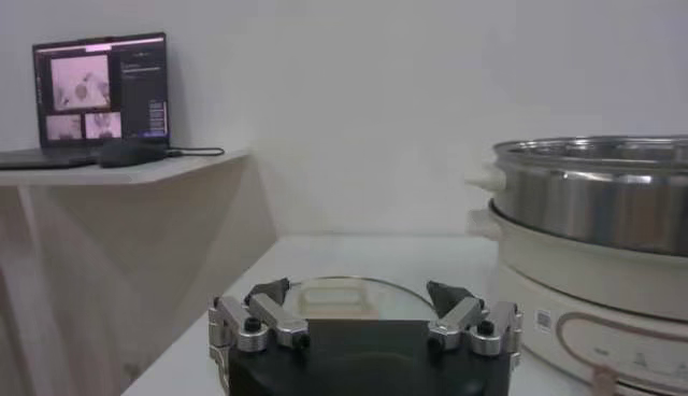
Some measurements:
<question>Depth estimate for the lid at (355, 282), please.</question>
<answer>53.7 centimetres</answer>
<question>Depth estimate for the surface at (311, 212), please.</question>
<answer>82.2 centimetres</answer>
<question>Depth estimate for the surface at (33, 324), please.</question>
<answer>93.0 centimetres</answer>
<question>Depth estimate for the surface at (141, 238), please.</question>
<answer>91.9 centimetres</answer>
